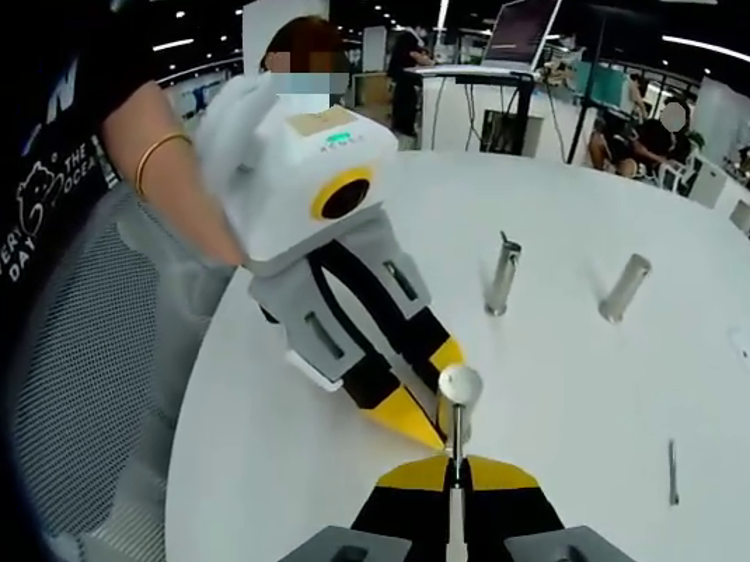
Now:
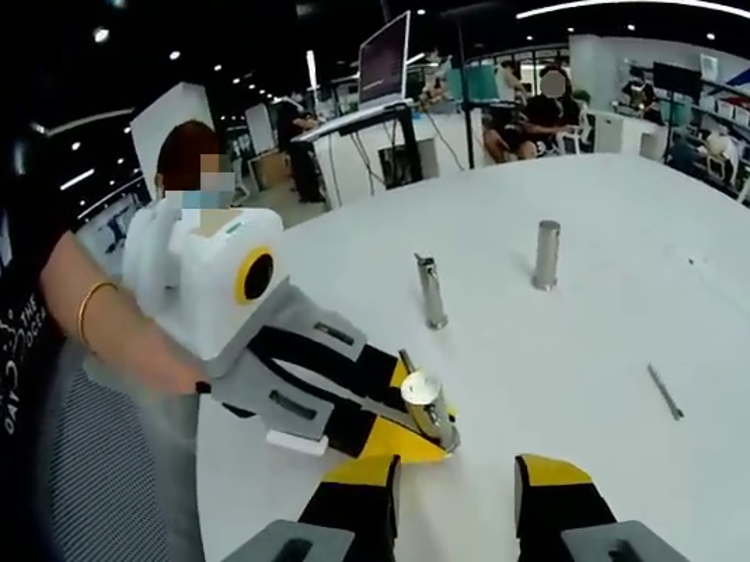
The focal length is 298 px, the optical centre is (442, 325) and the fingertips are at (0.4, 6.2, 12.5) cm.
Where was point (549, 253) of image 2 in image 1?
[628, 288]
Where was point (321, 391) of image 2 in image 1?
[359, 334]
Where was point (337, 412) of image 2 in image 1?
[364, 362]
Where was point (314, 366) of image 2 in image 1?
[365, 303]
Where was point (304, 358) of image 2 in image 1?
[359, 290]
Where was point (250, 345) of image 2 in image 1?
[310, 255]
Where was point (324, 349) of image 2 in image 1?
[382, 292]
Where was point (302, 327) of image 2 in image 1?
[371, 258]
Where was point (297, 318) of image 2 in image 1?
[371, 248]
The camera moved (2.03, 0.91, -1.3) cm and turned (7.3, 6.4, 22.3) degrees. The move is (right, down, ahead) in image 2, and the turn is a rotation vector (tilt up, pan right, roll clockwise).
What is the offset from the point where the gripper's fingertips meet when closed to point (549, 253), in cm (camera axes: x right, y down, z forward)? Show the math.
Match in image 1: (628, 288)
Lens distortion: too large to triangulate
Depth by eye: about 24.7 cm
Right of the camera: about 9.5 cm
Down from the camera: about -6.4 cm
From the fingertips = (right, down, depth) - fingertips = (9.5, -6.4, 24.7) - (0.4, 6.2, 12.5) = (9.1, -12.6, 12.2) cm
Between the fingers? no
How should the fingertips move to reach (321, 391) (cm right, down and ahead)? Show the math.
Match in image 1: (359, 334)
Lens distortion: too large to triangulate
Depth by eye: about 14.3 cm
Right of the camera: about -6.3 cm
Down from the camera: about 3.4 cm
From the fingertips = (right, down, depth) - fingertips = (-6.3, 3.4, 14.3) - (0.4, 6.2, 12.5) = (-6.7, -2.8, 1.8) cm
Between the fingers? no
